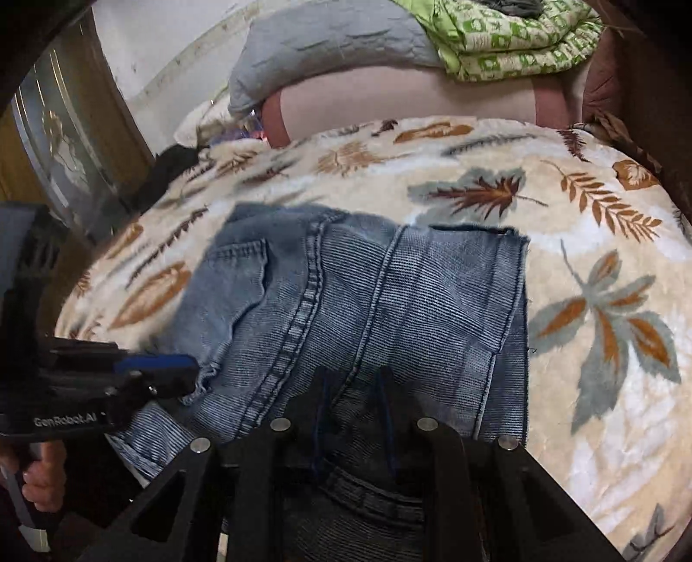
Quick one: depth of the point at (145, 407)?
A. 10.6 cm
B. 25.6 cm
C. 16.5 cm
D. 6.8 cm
A.
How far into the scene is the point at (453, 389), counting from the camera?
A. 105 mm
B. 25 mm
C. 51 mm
A.
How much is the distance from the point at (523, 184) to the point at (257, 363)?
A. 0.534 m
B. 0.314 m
B.
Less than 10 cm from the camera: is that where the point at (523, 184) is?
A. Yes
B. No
B.
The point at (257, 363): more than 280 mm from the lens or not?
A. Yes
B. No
B.
